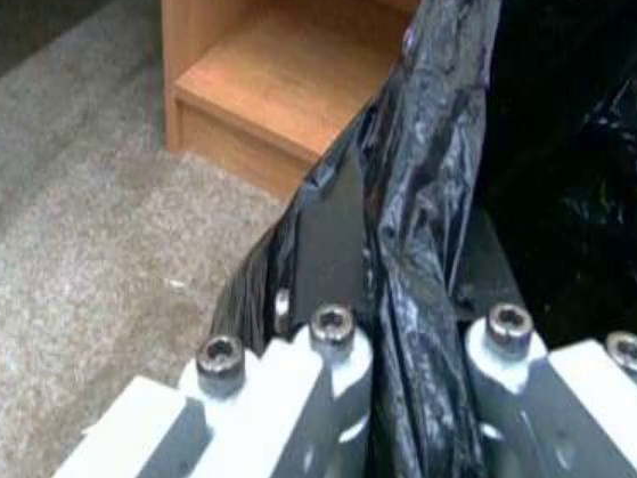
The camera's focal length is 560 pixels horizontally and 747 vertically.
**Question:** Give me the range from the camera to the spot at pixel column 87, row 66. (Unit: mm) Answer in JSON.
**Answer:** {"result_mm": 687}

**Question:** Give me the range from the camera to the spot at pixel column 611, row 131. (Unit: mm) Answer in JSON.
**Answer:** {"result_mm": 193}

**Question:** Give me the range from the camera to the spot at pixel column 206, row 140. (Unit: mm) Answer in JSON.
**Answer:** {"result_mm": 597}

